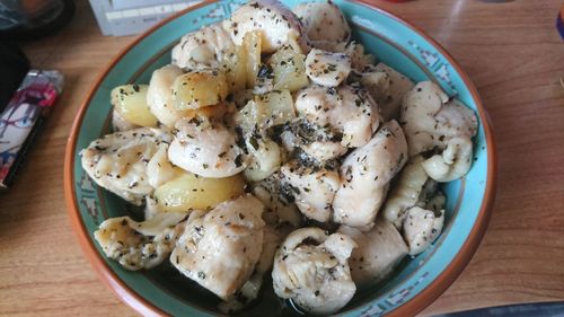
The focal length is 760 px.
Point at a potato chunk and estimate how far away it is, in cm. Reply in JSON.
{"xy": [197, 192], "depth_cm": 36.9}
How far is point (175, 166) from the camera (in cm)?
37.3
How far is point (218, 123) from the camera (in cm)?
37.1
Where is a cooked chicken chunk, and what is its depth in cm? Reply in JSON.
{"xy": [369, 176], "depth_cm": 35.7}
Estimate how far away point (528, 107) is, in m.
0.453
